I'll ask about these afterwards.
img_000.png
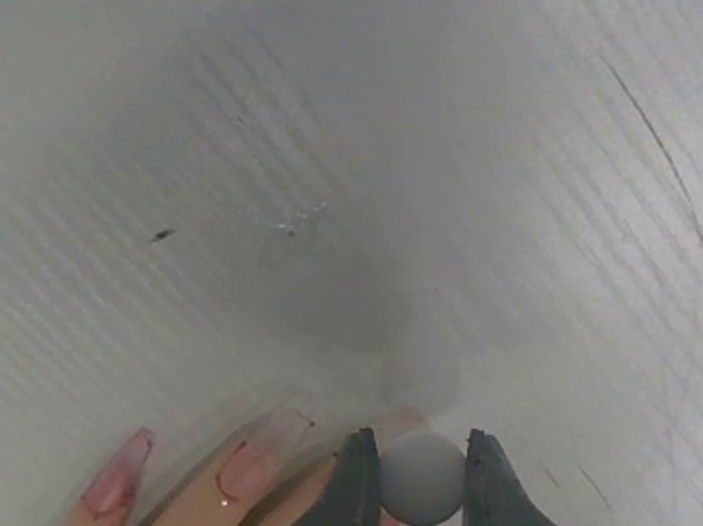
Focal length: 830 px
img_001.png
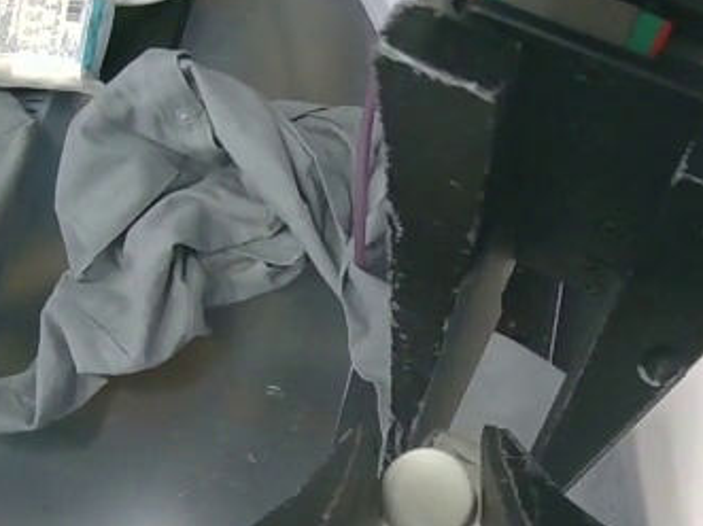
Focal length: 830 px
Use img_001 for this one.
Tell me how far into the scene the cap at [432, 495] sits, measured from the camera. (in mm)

135 mm.

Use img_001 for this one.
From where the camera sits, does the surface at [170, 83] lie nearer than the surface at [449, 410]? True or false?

false

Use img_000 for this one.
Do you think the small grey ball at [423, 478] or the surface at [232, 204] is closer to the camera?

The small grey ball at [423, 478] is nearer the lens.

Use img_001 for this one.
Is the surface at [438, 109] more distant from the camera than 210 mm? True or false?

false

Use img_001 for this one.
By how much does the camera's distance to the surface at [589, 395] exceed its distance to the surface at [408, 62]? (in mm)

Just about 26 mm.

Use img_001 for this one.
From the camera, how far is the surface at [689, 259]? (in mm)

About 126 mm from the camera.

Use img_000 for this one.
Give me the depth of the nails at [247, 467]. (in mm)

I'd estimate 171 mm.

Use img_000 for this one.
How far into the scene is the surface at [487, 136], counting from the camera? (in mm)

Roughly 151 mm from the viewpoint.

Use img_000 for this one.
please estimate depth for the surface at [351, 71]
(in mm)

150 mm or so.

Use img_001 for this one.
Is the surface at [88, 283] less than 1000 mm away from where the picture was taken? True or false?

true

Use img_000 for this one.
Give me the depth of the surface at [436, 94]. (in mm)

Around 150 mm.

